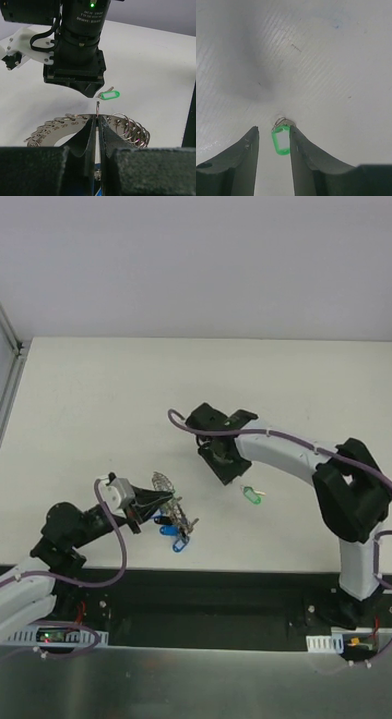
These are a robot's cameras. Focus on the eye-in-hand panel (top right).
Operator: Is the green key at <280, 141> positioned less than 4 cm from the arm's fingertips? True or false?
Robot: false
